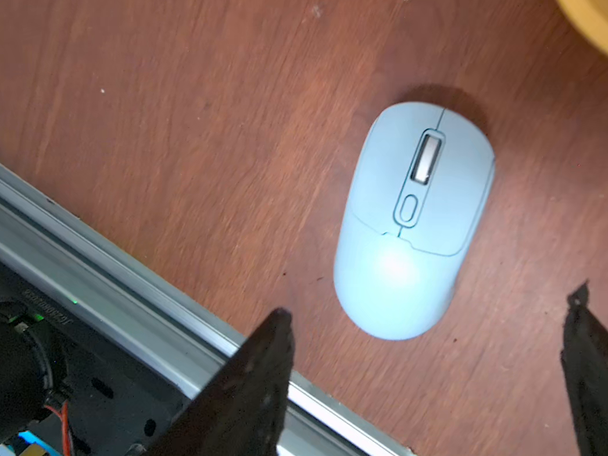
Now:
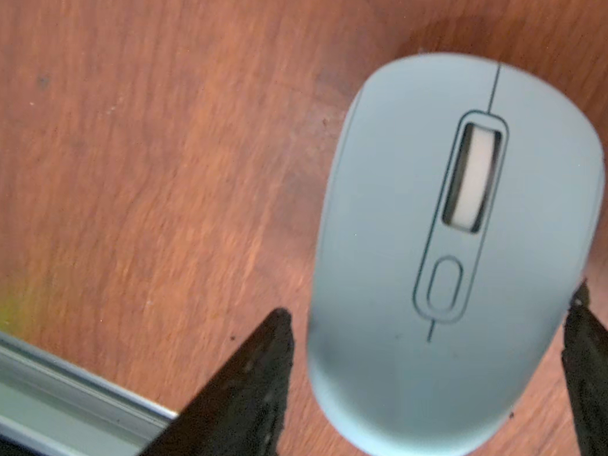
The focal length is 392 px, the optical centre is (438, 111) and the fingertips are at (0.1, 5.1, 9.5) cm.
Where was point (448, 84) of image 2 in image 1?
[418, 116]
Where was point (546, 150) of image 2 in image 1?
[463, 151]
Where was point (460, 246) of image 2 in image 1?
[417, 190]
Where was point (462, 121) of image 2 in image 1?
[423, 133]
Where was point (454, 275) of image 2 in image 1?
[413, 204]
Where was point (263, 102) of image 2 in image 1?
[324, 124]
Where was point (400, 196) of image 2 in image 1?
[389, 169]
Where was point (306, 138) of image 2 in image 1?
[345, 146]
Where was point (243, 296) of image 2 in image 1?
[295, 244]
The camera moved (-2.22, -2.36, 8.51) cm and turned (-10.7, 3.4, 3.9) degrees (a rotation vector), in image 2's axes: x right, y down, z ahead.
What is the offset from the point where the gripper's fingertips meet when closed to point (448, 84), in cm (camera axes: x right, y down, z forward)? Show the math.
Match in image 1: (418, 116)
Lens distortion: small
Without the rotation = (418, 116) rotated by (10.7, -3.4, -3.9) degrees = (392, 44)
Parallax in x = 392 - 448 = -56 px
Pixels from centre = 392 - 438 = -46 px
Depth = (focal length * move right - pixels from centre * move ahead) / parallax = (392 * (-2.22) - (-46) * 8.51) / (-56) = (-870.24 - (-391.46)) / (-56) = -478.78 / (-56) = 8.5 cm
Right of the camera = (x - centre x) * depth / focal length = (448 - 438) * 8.5 / 392 = 0.2 cm
Down from the camera = (y - centre y) * depth / focal length = (84 - 111) * 8.5 / 392 = -0.6 cm
Offset = (right, down, depth) - fingertips = (0.2, -0.6, 8.5) - (0.1, 5.1, 9.5) = (0.1, -5.7, -1.0) cm
Is that point where the fingertips would close? no
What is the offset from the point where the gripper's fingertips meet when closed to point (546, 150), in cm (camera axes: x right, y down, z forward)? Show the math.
Match in image 1: (463, 151)
Lens distortion: small
Without the rotation = (463, 151) rotated by (10.7, -3.4, -3.9) degrees = (440, 77)
Parallax in x = 440 - 546 = -106 px
Pixels from centre = 440 - 438 = 2 px
Depth = (focal length * move right - pixels from centre * move ahead) / parallax = (392 * (-2.22) - 2 * 8.51) / (-106) = (-870.24 - 17.02) / (-106) = -887.26 / (-106) = 8.4 cm
Right of the camera = (x - centre x) * depth / focal length = (546 - 438) * 8.4 / 392 = 2.3 cm
Down from the camera = (y - centre y) * depth / focal length = (150 - 111) * 8.4 / 392 = 0.8 cm
Offset = (right, down, depth) - fingertips = (2.3, 0.8, 8.4) - (0.1, 5.1, 9.5) = (2.2, -4.3, -1.1) cm
Is that point where the fingertips would close? no
